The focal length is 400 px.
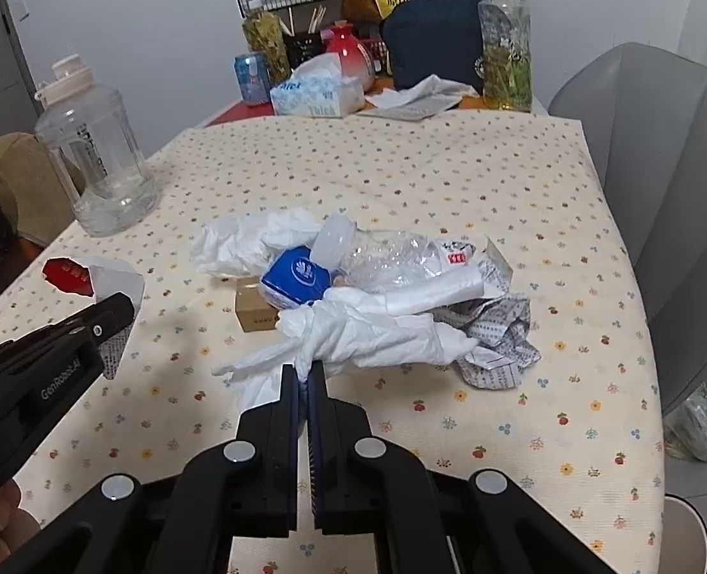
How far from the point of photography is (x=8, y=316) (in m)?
0.321

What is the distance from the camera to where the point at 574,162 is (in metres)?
0.429

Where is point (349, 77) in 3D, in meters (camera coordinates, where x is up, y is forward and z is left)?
(0.349, 0.594, -0.003)

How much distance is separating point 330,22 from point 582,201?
2.518 feet

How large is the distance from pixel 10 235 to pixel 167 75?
2.751 ft

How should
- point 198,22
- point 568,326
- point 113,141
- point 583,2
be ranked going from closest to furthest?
point 568,326, point 113,141, point 583,2, point 198,22

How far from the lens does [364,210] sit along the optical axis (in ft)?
1.259

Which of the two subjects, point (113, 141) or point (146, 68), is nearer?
point (113, 141)

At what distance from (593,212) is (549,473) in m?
0.280

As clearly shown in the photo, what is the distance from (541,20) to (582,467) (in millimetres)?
1024

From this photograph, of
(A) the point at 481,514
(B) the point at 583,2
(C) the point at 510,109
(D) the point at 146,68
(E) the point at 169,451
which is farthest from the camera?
(D) the point at 146,68

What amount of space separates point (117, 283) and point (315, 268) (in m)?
0.128

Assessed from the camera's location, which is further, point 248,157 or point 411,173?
point 248,157

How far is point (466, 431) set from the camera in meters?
0.208

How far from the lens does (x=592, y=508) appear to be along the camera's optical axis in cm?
15.9

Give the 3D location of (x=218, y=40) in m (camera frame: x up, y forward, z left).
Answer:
(0.748, 0.969, 0.384)

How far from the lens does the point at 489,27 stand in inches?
19.50

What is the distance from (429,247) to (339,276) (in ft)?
0.177

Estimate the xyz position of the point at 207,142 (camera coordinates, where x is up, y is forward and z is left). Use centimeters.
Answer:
(25.2, 61.7, 24.9)

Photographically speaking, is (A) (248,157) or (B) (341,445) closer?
(B) (341,445)

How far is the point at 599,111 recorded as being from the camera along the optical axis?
0.510 meters

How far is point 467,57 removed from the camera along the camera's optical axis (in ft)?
1.955

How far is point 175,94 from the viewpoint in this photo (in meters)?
1.118
